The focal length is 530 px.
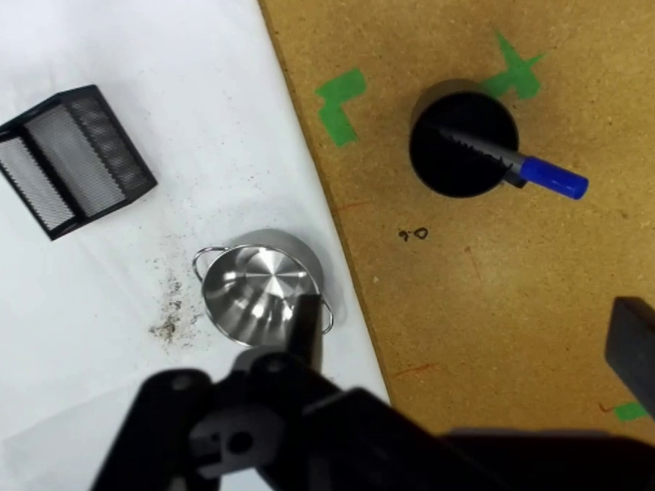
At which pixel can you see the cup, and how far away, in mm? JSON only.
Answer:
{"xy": [457, 168], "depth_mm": 426}

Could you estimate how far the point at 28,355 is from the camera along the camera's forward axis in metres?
0.684

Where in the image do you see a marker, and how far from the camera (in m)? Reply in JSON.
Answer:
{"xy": [536, 169], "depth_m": 0.372}

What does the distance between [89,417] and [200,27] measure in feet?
1.683

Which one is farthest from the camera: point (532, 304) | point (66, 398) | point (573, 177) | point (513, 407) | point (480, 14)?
point (66, 398)

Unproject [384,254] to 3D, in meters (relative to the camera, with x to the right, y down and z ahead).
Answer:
(0.063, 0.009, 0.571)

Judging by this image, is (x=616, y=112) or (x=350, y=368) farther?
(x=350, y=368)

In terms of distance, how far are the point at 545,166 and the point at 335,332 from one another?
1.074ft

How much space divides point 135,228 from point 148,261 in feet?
0.134

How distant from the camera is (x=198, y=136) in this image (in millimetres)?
543

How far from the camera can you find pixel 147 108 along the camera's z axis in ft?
1.766

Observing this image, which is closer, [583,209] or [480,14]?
[480,14]

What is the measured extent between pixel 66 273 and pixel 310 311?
1.859 ft

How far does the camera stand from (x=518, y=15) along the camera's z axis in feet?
1.501

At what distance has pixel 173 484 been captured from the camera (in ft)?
0.277

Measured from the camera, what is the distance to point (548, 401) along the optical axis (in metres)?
0.614

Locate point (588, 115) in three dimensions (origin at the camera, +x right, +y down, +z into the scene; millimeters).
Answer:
(245, -122, 480)

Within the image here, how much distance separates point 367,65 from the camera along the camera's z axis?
495 mm

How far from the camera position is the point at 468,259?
21.97 inches
